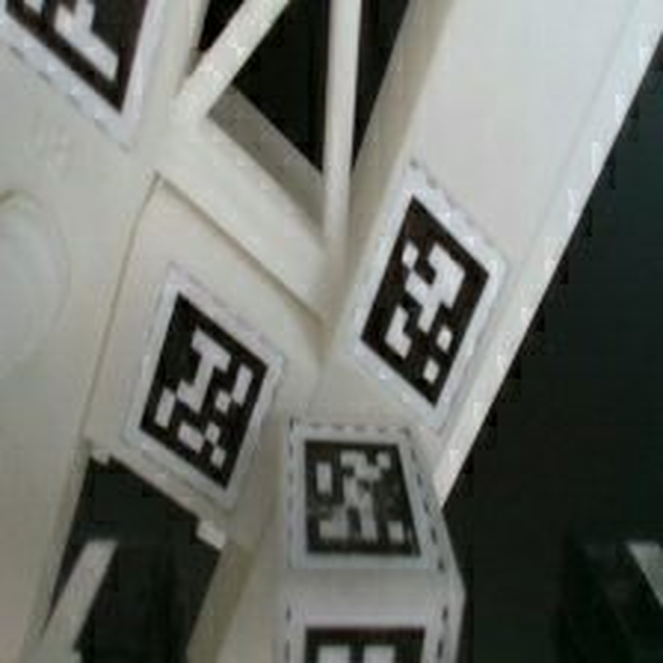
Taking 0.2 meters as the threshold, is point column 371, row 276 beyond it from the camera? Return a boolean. false
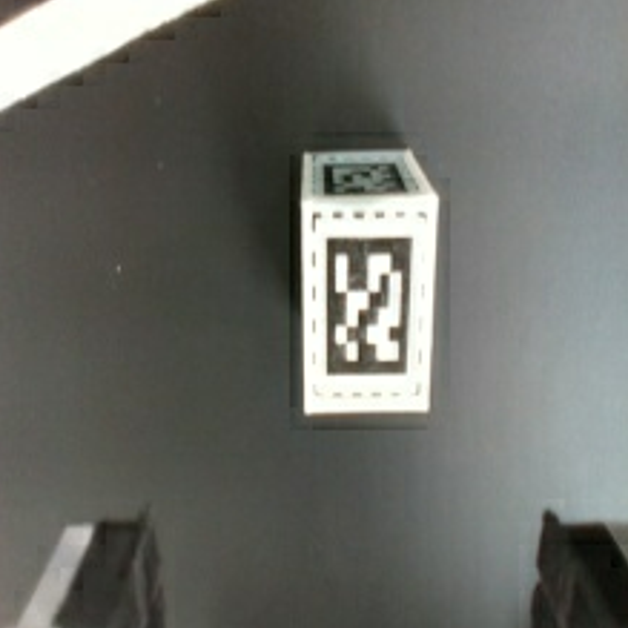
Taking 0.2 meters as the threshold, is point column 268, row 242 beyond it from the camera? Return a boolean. false
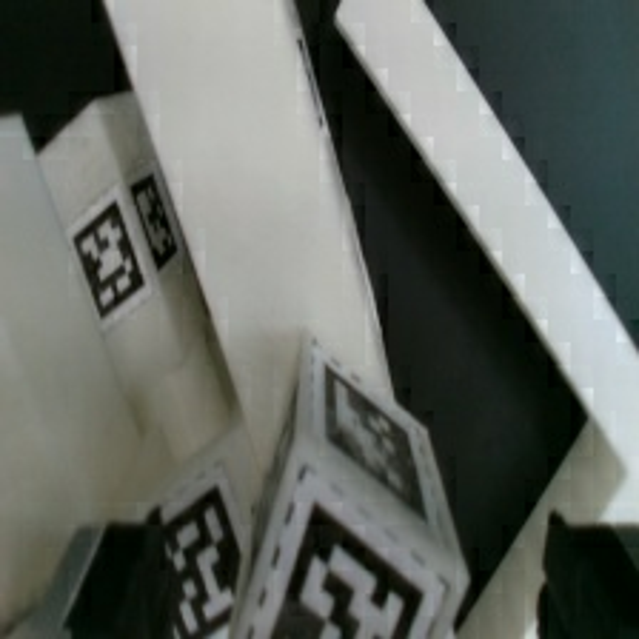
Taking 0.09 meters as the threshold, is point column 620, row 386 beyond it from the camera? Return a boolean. true
